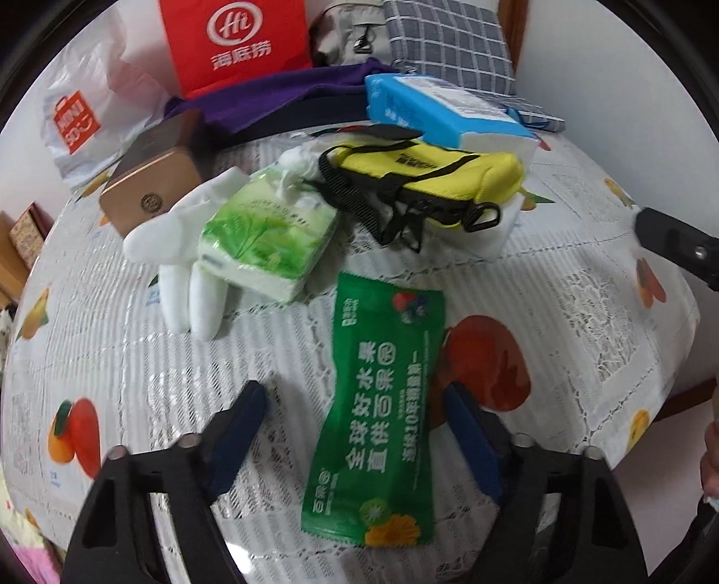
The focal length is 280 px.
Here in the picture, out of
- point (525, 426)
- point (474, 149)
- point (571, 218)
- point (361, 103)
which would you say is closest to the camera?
point (525, 426)

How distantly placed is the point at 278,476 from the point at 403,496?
53 mm

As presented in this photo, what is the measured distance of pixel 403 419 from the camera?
0.352 ft

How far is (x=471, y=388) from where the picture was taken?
11.7cm

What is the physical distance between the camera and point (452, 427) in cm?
9.9

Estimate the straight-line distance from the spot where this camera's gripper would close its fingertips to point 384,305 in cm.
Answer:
4.1

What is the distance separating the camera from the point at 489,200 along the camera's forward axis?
0.096m

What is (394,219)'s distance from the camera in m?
0.122

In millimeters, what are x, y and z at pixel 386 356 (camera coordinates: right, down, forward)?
(14, 20, 123)

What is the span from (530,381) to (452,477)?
0.063 metres

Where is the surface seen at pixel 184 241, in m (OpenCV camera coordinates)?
(-0.083, -0.034, 0.112)

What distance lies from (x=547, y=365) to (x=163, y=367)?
0.208 m

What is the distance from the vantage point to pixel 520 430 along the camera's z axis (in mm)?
105

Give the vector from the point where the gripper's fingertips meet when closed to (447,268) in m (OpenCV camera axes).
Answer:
(0.053, -0.060, 0.020)

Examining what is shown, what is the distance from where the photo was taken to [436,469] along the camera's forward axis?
3.92 inches

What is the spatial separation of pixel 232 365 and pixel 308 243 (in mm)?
71

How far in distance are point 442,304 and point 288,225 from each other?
8.7 cm

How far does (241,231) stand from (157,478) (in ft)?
0.340

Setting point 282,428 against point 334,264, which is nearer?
point 282,428

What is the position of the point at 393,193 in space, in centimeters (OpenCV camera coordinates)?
(1.6, -4.9, 10.7)

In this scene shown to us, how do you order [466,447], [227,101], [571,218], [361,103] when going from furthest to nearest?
[227,101] → [361,103] → [571,218] → [466,447]

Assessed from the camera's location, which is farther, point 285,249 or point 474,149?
point 474,149

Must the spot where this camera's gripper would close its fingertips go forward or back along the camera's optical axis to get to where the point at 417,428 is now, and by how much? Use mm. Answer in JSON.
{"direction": "back", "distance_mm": 26}

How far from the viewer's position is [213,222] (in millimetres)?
114

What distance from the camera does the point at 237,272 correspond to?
0.115 m

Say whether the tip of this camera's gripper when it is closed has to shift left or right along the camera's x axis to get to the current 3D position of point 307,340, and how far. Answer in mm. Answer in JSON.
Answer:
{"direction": "left", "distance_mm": 23}

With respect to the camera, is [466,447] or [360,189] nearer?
[466,447]
